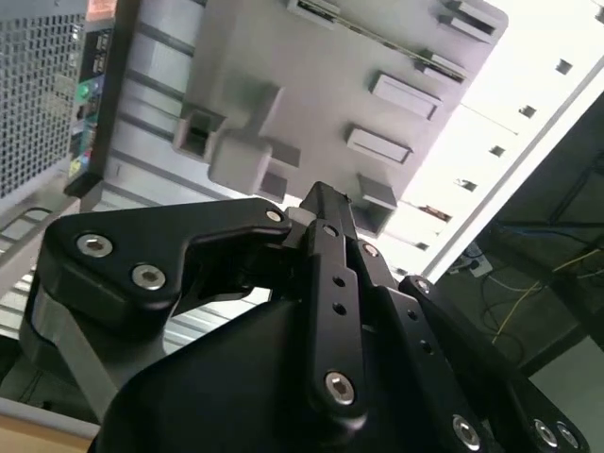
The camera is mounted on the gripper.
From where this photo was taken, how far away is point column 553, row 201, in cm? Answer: 122.3cm.
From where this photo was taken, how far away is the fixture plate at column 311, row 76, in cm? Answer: 30.3cm.
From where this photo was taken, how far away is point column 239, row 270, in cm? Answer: 11.0cm.
